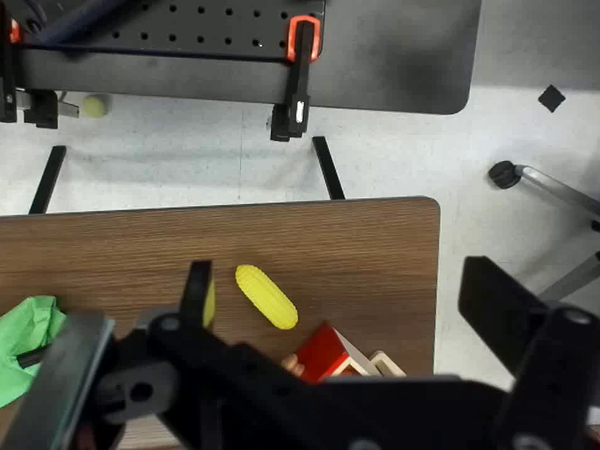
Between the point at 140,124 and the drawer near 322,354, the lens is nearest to the drawer near 322,354.
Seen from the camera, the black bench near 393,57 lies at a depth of 507mm.
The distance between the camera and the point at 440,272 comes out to 1359mm.
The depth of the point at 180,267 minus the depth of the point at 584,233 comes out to -890mm.
